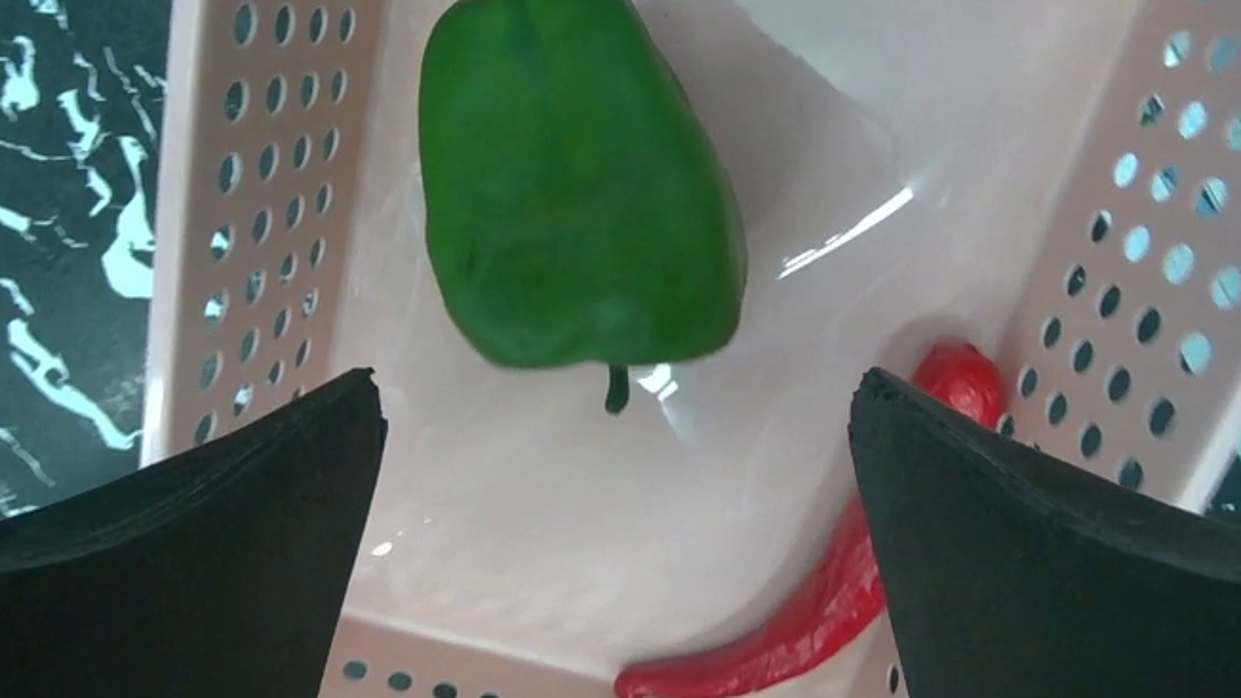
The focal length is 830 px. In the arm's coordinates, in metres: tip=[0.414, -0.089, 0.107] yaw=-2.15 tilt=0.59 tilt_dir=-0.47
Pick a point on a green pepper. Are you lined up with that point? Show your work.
Green pepper: at (585, 234)
Spot straight below the gripper: (620, 344)
Gap right in the picture ≈ -0.006 m
Gap up in the picture ≈ 0.022 m
Picture right, in the arm's axes = (cos(yaw), sin(yaw)) = (cos(-2.15), sin(-2.15)) = (-0.547, -0.837)
Picture up, in the arm's axes = (-sin(yaw), cos(yaw)) = (0.837, -0.547)
Move = gap right × picture right + gap up × picture up = -0.006 × (-0.547, -0.837) + 0.022 × (0.837, -0.547) = (0.022, -0.007) m
Target = tip + move = (0.414, -0.089) + (0.022, -0.007) = (0.436, -0.096) m
Length of the move = √(0.022² + (-0.007)²) = 0.023 m
Lined up (within 0.02 m)? 0.023 ≥ 0.02, so no
